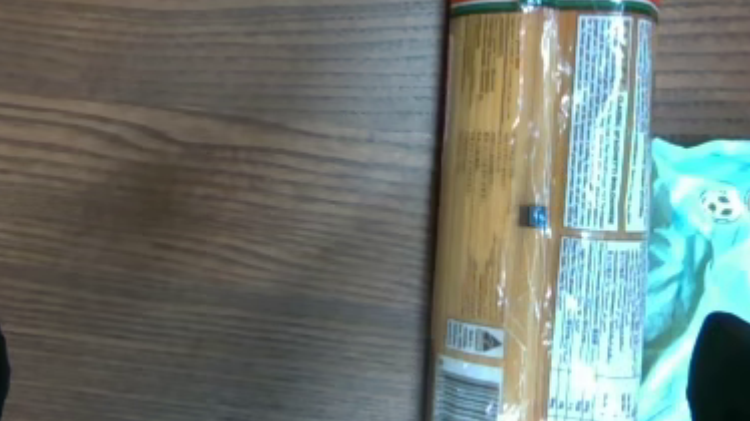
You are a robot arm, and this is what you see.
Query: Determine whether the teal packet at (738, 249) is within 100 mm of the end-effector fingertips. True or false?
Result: false
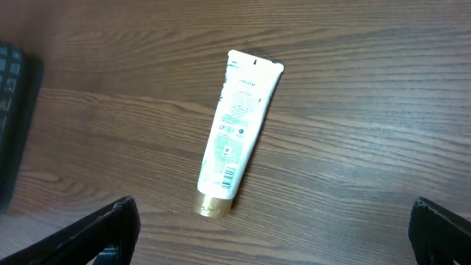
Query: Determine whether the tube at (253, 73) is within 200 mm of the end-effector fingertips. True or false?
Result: false
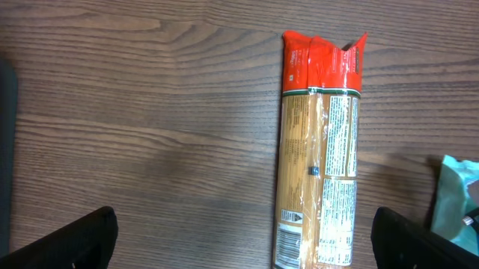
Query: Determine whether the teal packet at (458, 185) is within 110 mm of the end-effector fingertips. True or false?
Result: false
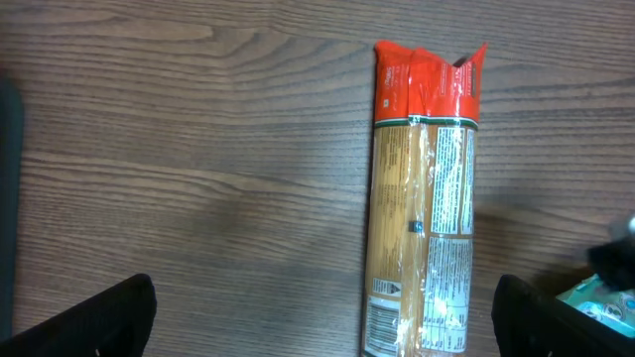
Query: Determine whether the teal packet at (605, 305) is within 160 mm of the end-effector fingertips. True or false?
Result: false
